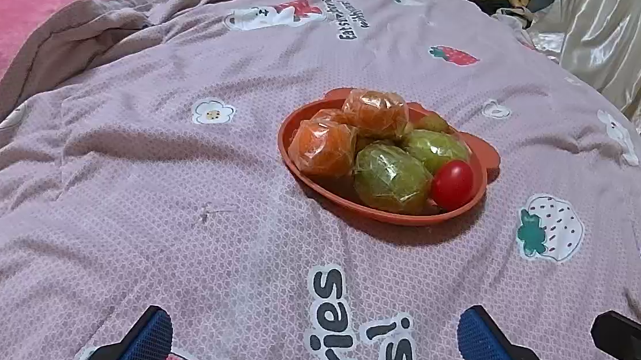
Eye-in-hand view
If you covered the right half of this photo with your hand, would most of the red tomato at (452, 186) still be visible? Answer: no
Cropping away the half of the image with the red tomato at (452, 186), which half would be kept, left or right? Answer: left
